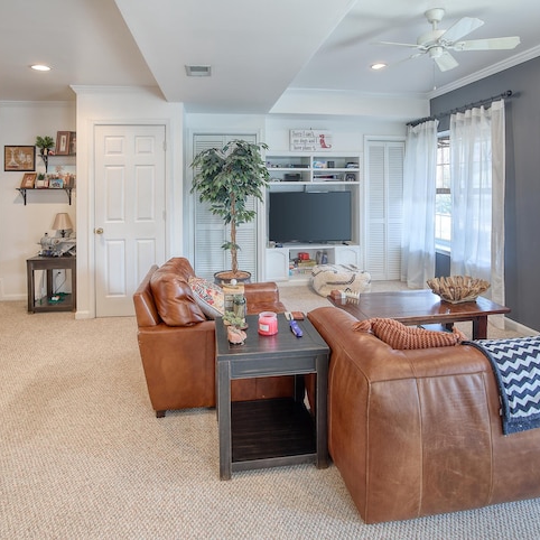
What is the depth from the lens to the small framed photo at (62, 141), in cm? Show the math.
Opposite edges: (63, 130), (62, 155)
Actual size parallel to the image plane ≈ 28.4 cm
Size in pixels = sqrt((63 - 62)^2 + (155 - 130)^2) = 25 px
Focal length ≈ 440 px
Distance from the camera = focal length * actual size / size in pixels = 440 * 28.4 / 25 = 499.8 cm
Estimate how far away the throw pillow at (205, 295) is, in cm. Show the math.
Opposite edges: (193, 276), (222, 316)
Actual size parallel to the image plane ≈ 30.4 cm
Size in pixels = sqrt((222 - 193)^2 + (316 - 276)^2) = 49 px
Distance from the camera = focal length * actual size / size in pixels = 440 * 30.4 / 49 = 273.0 cm
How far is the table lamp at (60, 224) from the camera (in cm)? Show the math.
Opposite edges: (62, 212), (62, 237)
Actual size parallel to the image plane ≈ 29.4 cm
Size in pixels = 237 - 212 = 25 px
Distance from the camera = focal length * actual size / size in pixels = 440 * 29.4 / 25 = 517.4 cm
